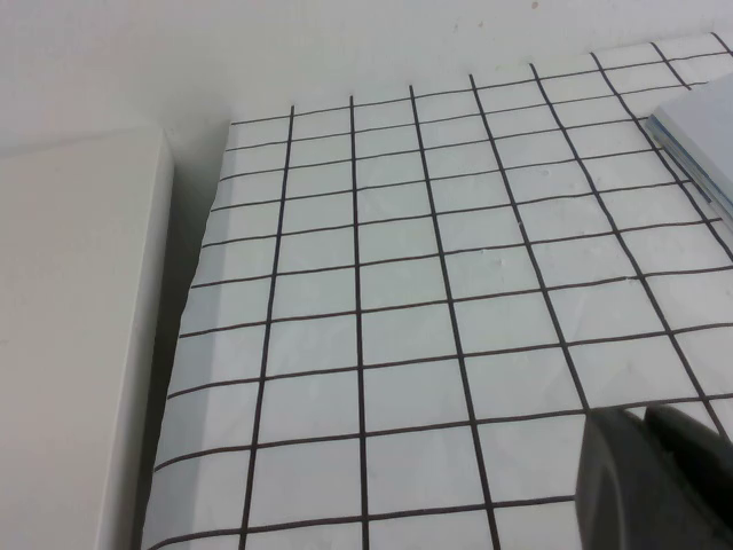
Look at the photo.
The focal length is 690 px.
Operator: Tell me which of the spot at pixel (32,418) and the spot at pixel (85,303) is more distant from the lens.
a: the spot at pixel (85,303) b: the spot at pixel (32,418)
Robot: a
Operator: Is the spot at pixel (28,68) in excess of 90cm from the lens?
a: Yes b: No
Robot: b
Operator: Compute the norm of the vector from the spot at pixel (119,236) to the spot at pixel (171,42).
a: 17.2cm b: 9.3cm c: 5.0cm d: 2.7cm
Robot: a
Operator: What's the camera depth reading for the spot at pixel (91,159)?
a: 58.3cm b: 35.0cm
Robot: a
